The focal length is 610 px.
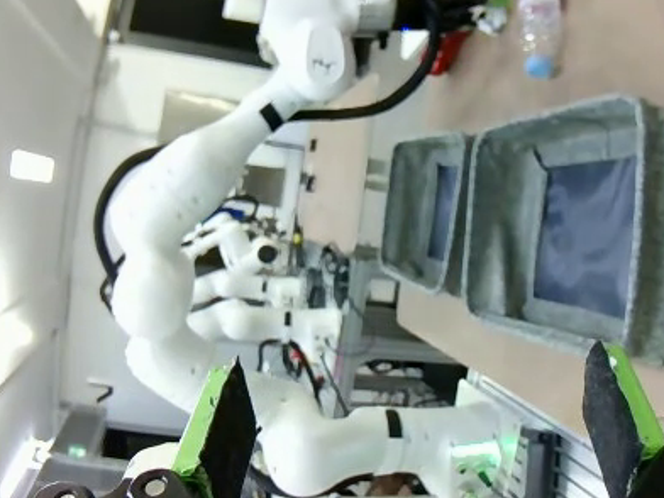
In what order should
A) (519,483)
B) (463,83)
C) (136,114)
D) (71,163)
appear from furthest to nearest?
(136,114) → (71,163) → (463,83) → (519,483)

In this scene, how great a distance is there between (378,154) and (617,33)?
1526 millimetres

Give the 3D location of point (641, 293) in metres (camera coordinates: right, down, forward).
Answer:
(0.236, 0.037, 0.436)

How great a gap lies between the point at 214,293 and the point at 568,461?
1571mm

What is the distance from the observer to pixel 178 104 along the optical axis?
6.066 metres

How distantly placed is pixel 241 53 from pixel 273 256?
462.5cm

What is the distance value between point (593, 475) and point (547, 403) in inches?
8.27

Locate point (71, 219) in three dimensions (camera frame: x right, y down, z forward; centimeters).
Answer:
(-245.9, -25.0, 551.9)

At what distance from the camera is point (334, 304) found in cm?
212.7

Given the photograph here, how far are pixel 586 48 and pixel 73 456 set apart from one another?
16.218 feet

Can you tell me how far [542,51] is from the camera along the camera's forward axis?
2.260 ft

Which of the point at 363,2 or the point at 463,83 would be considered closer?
the point at 363,2

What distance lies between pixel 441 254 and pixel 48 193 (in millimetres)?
4476

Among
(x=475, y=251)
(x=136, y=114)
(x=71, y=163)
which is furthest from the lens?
(x=136, y=114)

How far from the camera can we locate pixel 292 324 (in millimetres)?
2090

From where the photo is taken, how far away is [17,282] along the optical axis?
158.57 inches

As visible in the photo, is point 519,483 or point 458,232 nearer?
point 458,232

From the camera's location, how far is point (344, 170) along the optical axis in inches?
89.93

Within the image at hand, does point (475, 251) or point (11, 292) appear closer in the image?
point (475, 251)

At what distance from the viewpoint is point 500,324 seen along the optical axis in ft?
2.052

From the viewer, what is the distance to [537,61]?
68.7cm

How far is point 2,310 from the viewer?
3725 millimetres

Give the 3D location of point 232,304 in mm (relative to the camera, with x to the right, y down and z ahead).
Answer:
(-339, 189, 2098)
